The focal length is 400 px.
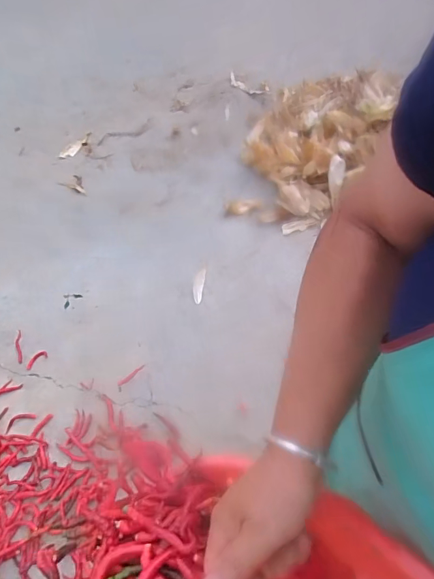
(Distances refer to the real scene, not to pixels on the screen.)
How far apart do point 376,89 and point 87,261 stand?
1.433 m

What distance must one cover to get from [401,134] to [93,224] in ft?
5.581

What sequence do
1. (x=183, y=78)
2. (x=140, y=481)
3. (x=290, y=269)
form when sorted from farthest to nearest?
(x=183, y=78) > (x=290, y=269) > (x=140, y=481)

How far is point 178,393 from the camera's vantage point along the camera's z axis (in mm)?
1293

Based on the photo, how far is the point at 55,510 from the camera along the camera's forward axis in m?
1.100

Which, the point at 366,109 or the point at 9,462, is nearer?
the point at 9,462

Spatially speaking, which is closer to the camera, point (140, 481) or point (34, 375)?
point (140, 481)

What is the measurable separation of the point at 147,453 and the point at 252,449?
0.978ft

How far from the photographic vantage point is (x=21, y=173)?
77.92 inches

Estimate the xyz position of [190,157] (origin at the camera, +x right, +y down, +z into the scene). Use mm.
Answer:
(-121, -588, 1777)

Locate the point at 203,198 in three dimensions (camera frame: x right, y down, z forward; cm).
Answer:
(-6.0, -40.9, 179.5)

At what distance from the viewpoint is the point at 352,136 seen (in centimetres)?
164.8

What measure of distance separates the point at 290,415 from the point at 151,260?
136.4cm

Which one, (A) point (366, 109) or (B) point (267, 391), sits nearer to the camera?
(B) point (267, 391)

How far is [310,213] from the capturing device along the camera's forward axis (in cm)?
173.3

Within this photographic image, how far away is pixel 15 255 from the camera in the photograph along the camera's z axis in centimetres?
170.6

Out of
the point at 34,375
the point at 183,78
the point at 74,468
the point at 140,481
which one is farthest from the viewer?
the point at 183,78

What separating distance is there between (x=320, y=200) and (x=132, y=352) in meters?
1.009

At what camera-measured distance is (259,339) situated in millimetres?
1392

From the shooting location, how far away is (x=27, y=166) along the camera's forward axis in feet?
6.566

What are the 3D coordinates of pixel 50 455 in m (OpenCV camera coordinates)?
(-0.498, 0.494, 1.187)

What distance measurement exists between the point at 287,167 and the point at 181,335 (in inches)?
35.40

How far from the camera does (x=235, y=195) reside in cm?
171.5
